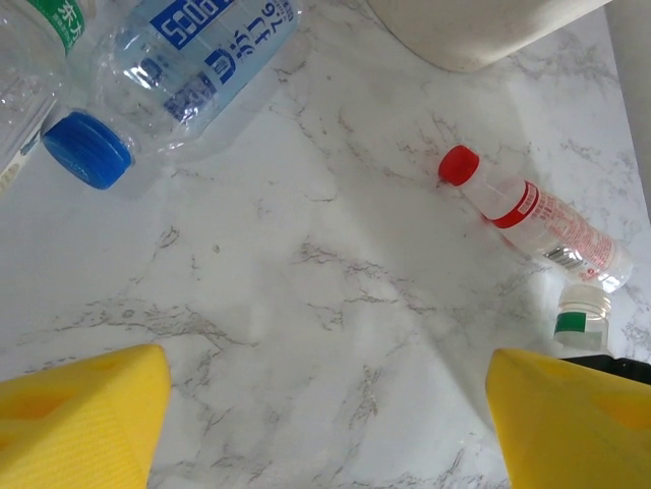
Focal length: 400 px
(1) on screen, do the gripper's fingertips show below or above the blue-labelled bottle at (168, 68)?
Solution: below
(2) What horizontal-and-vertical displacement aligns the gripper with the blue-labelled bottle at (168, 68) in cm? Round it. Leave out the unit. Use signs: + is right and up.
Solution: [-7, 5]
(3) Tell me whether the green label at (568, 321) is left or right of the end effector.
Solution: right
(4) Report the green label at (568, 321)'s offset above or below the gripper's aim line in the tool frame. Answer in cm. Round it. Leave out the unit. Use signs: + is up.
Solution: -13
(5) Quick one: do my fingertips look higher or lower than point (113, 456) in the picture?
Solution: higher
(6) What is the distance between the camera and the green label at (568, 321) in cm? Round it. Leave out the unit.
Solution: 30
